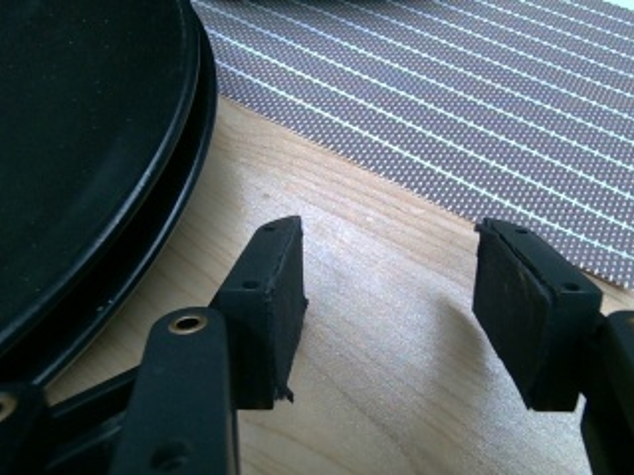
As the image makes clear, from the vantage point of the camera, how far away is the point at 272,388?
0.072 meters

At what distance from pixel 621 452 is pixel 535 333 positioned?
0.065 feet

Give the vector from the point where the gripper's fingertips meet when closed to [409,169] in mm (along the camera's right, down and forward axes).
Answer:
(11, -29, 26)

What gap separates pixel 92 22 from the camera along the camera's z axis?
0.468 ft

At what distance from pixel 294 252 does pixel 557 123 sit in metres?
0.116

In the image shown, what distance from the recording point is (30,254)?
0.318ft

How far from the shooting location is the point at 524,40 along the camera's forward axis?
17.3 cm

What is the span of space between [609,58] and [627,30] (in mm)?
26

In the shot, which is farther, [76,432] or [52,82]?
[52,82]

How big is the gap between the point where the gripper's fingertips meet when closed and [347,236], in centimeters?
1.8

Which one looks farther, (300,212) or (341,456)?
(300,212)

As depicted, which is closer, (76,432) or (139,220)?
(76,432)

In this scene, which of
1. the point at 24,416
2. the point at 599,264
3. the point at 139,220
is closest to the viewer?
the point at 24,416

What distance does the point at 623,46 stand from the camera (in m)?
0.170

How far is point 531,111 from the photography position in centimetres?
15.0

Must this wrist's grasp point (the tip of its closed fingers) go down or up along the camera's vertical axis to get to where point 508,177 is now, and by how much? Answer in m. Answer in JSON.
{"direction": "up", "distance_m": 0.026}

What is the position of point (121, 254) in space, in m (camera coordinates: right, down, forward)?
(-0.039, 0.003, 0.090)

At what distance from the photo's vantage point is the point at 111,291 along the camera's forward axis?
0.284ft

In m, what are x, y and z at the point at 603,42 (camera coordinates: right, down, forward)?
(0.122, -0.083, 0.172)

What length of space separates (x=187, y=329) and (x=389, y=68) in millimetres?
135

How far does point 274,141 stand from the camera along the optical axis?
0.477 feet

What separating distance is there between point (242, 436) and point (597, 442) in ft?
0.232

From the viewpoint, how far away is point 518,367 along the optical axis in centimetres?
7.5

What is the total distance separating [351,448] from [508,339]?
0.142ft

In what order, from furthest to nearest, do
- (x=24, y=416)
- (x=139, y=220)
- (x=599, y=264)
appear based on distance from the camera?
(x=599, y=264), (x=139, y=220), (x=24, y=416)

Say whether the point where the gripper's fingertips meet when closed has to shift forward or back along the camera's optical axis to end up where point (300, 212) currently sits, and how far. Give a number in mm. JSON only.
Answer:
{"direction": "forward", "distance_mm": 19}

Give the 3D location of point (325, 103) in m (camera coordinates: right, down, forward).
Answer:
(0.003, -0.048, 0.154)
